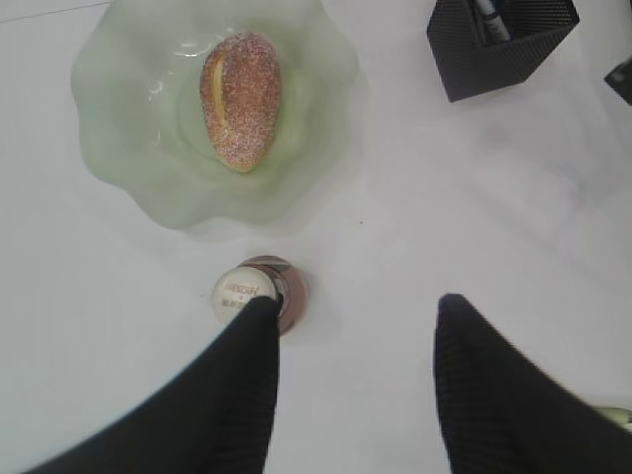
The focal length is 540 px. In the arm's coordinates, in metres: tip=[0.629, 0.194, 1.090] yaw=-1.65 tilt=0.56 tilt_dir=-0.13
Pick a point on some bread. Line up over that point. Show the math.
Bread: pixel (239, 85)
Spot straight below the gripper: (336, 308)
Offset right in the picture ~ -0.076 m
Offset up in the picture ~ 0.164 m
Picture right, in the arm's axes = (cos(yaw), sin(yaw)) = (cos(-1.65), sin(-1.65)) = (-0.079, -0.997)
Picture up, in the arm's axes = (-sin(yaw), cos(yaw)) = (0.997, -0.079)
Move = offset right * picture right + offset up * picture up = -0.076 * (-0.079, -0.997) + 0.164 * (0.997, -0.079) = (0.170, 0.063) m
Goal = tip + move = (0.629, 0.194) + (0.170, 0.063) = (0.799, 0.257) m
Length of the move = sqrt(0.170**2 + 0.063**2) = 0.181 m
Lined up before the move (within 0.02 m)? 0.181 >= 0.02, so no
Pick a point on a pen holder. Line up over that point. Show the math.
Pen holder: pixel (536, 8)
Spot straight below the gripper: (336, 308)
Offset right in the picture ~ 0.152 m
Offset up in the picture ~ 0.234 m
Picture right, in the arm's axes = (cos(yaw), sin(yaw)) = (cos(-1.65), sin(-1.65)) = (-0.079, -0.997)
Picture up, in the arm's axes = (-sin(yaw), cos(yaw)) = (0.997, -0.079)
Move = offset right * picture right + offset up * picture up = 0.152 * (-0.079, -0.997) + 0.234 * (0.997, -0.079) = (0.221, -0.170) m
Goal = tip + move = (0.629, 0.194) + (0.221, -0.170) = (0.850, 0.024) m
Length of the move = sqrt(0.221**2 + (-0.170)**2) = 0.279 m
Lined up before the move (within 0.02 m)? 0.279 >= 0.02, so no
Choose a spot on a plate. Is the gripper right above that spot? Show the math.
Plate: pixel (137, 71)
Spot straight below the gripper: (336, 308)
Offset right in the picture ~ -0.169 m
Offset up in the picture ~ 0.192 m
Picture right, in the arm's axes = (cos(yaw), sin(yaw)) = (cos(-1.65), sin(-1.65)) = (-0.079, -0.997)
Picture up, in the arm's axes = (-sin(yaw), cos(yaw)) = (0.997, -0.079)
Move = offset right * picture right + offset up * picture up = -0.169 * (-0.079, -0.997) + 0.192 * (0.997, -0.079) = (0.205, 0.153) m
Goal = tip + move = (0.629, 0.194) + (0.205, 0.153) = (0.834, 0.347) m
Length of the move = sqrt(0.205**2 + 0.153**2) = 0.256 m
Lined up (within 0.02 m)? 0.256 >= 0.02, so no
